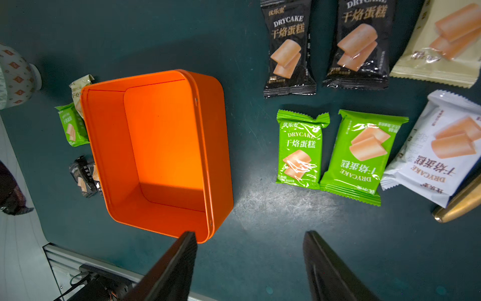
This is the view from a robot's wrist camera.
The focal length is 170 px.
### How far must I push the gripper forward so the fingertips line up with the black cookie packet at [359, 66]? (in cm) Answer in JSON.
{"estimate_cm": 10.0}

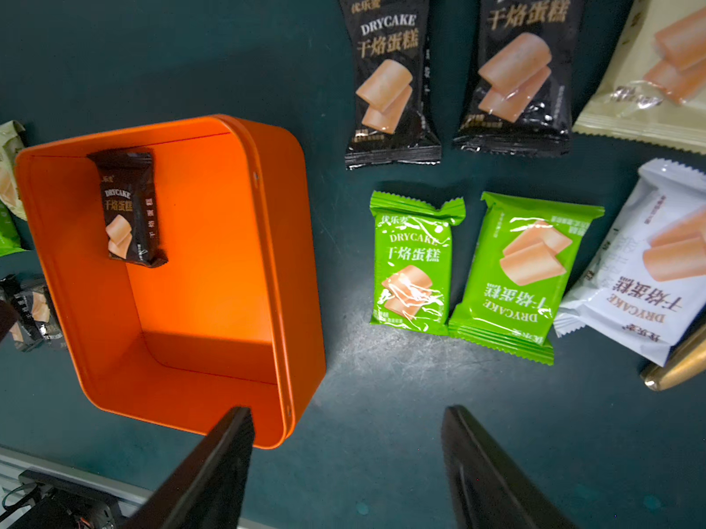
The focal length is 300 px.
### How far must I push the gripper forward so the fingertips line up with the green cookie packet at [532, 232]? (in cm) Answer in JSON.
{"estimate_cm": 7.9}

